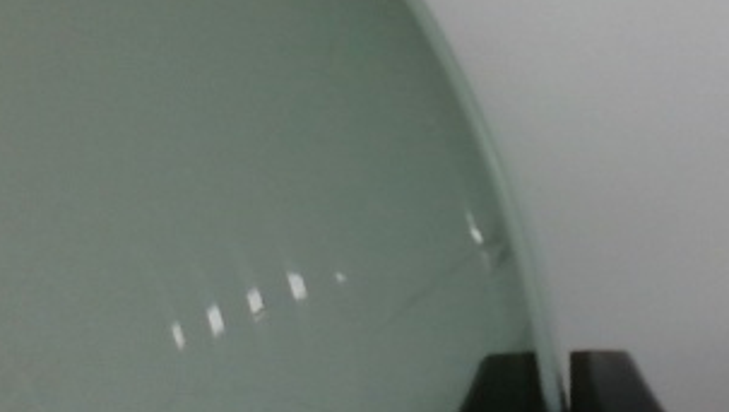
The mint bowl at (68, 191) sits 0.15 metres from the camera.
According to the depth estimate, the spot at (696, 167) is 0.21 metres from the camera.
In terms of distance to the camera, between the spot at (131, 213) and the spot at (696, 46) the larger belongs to the spot at (696, 46).
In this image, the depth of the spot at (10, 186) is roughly 0.15 metres.
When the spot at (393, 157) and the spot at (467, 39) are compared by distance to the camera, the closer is the spot at (393, 157).
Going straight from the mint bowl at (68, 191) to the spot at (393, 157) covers 0.04 metres.
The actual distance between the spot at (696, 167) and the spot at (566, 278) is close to 0.03 metres.
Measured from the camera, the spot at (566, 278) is 0.21 metres away.
